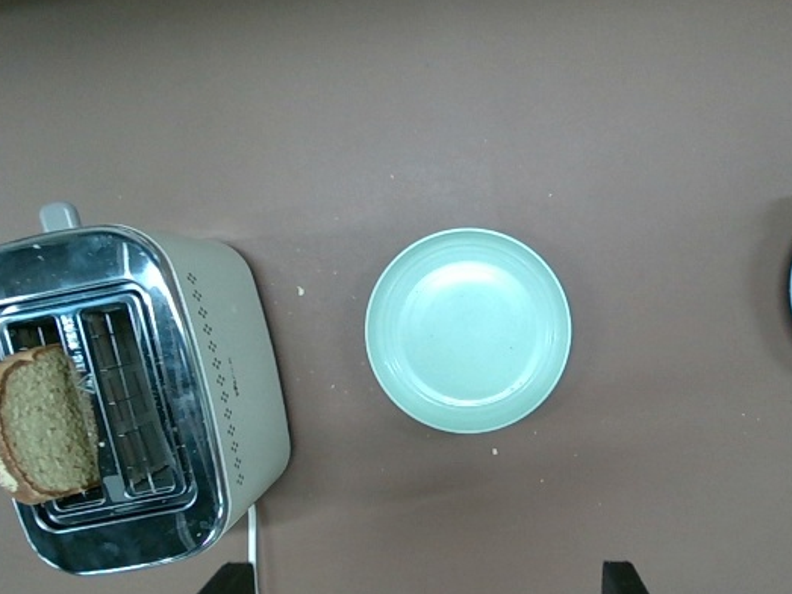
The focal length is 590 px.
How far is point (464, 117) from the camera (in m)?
0.567
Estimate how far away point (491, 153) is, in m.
0.572
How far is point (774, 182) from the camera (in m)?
0.576
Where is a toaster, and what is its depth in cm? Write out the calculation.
Pixel: (155, 314)
Edges: (93, 226), (177, 560)
Size in the image = √((177 - 93)² + (560 - 226)²) = 344 px
True size ≈ 24.5 cm
Distance = focal length · true size / size in the image = 590 · 24.5 / 344 = 42.0 cm
